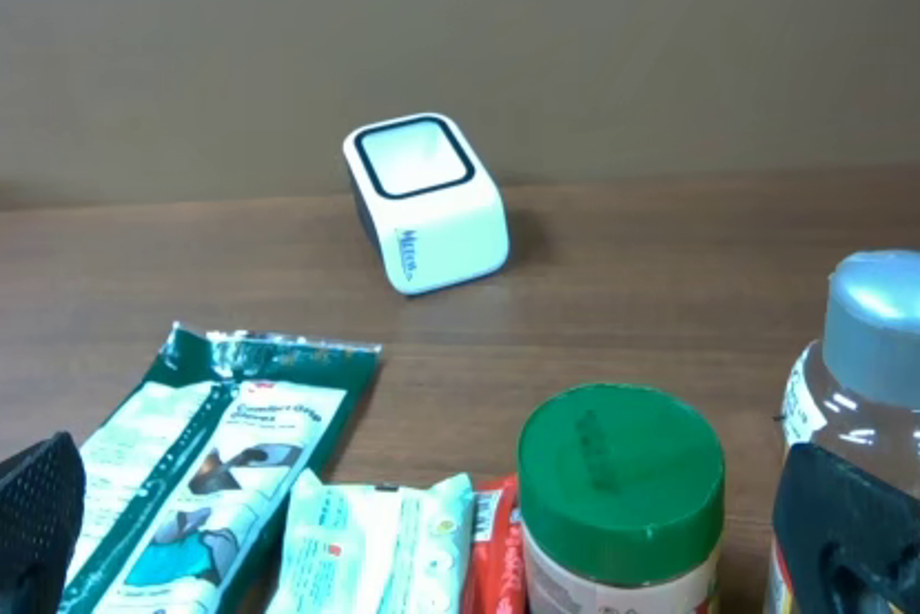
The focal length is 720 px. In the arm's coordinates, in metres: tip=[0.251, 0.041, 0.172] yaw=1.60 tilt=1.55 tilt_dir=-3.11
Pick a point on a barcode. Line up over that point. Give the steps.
Barcode: at (488, 499)
Spot straight below the gripper: below the picture
Gap right in the picture ≈ 0.004 m
Gap up in the picture ≈ 0.155 m
Picture right, in the arm's axes = (cos(yaw), sin(yaw)) = (cos(1.60), sin(1.60)) = (-0.029, 1.000)
Picture up, in the arm's axes = (-sin(yaw), cos(yaw)) = (-1.000, -0.029)
Move = gap right × picture right + gap up × picture up = 0.004 × (-0.029, 1.000) + 0.155 × (-1.000, -0.029) = (-0.155, 0.000) m
New position = tip + move = (0.251, 0.041) + (-0.155, 0.000) = (0.096, 0.041) m
Distance to move = √((-0.155)² + 0.000²) = 0.155 m
Lined up to begin with (within 0.02 m)? 0.155 ≥ 0.02, so no
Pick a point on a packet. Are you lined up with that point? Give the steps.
Packet: at (227, 424)
Spot straight below the gripper: below the picture
Gap right in the picture ≈ -0.130 m
Gap up in the picture ≈ 0.221 m
Picture right, in the arm's axes = (cos(yaw), sin(yaw)) = (cos(1.60), sin(1.60)) = (-0.029, 1.000)
Picture up, in the arm's axes = (-sin(yaw), cos(yaw)) = (-1.000, -0.029)
Move = gap right × picture right + gap up × picture up = -0.130 × (-0.029, 1.000) + 0.221 × (-1.000, -0.029) = (-0.217, -0.136) m
New position = tip + move = (0.251, 0.041) + (-0.217, -0.136) = (0.034, -0.095) m
Distance to move = √((-0.217)² + (-0.136)²) = 0.256 m
Lined up (within 0.02 m)? 0.256 ≥ 0.02, so no
